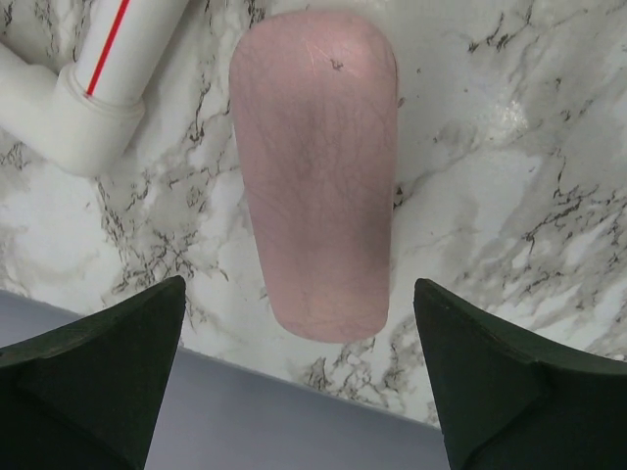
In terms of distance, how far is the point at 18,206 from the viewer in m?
0.238

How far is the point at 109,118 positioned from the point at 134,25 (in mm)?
41

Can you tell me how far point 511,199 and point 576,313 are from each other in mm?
83

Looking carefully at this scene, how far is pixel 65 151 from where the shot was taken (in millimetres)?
166

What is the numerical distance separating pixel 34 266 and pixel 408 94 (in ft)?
0.904

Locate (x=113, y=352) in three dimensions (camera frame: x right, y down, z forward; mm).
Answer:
(-51, 29, 96)

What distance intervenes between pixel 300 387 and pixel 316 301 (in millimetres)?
151

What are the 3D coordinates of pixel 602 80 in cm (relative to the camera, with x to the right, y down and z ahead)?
(10.6, -5.9, 14.0)

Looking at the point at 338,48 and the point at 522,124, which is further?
the point at 522,124

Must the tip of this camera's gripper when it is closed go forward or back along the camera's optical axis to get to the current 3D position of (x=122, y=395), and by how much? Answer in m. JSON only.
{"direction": "back", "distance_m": 0.048}

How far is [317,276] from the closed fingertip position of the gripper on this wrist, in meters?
0.027

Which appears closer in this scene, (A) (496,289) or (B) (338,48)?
(B) (338,48)

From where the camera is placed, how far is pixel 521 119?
0.153 meters

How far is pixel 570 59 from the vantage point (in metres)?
0.138

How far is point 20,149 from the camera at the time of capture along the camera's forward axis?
0.211 metres

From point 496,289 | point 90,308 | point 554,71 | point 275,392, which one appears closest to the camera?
point 554,71

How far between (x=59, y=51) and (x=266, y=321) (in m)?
0.184

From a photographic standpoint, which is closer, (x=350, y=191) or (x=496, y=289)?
(x=350, y=191)

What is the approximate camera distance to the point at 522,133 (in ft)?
0.513

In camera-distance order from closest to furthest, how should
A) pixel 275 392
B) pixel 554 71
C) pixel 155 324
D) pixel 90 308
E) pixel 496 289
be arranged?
pixel 155 324
pixel 554 71
pixel 496 289
pixel 90 308
pixel 275 392

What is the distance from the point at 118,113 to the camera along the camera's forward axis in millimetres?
158

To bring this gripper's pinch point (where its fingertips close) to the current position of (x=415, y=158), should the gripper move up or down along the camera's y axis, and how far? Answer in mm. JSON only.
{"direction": "up", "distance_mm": 55}

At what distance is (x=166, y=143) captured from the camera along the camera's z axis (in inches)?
7.54

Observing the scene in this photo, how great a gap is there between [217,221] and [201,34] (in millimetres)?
94

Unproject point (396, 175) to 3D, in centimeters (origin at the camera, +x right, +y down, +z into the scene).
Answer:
(3.7, -3.0, 17.8)

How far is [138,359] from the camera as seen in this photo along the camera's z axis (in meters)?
0.110

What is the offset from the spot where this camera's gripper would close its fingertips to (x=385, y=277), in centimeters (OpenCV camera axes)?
(3.9, -0.1, 3.0)
